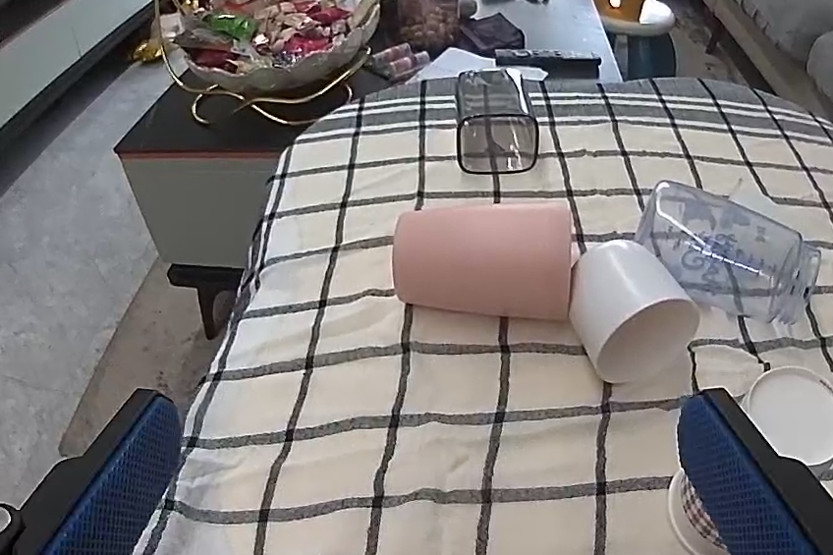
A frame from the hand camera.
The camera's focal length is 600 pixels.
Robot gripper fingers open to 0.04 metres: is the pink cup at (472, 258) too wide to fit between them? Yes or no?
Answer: Yes.
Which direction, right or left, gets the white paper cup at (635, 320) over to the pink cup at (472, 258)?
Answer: Left.
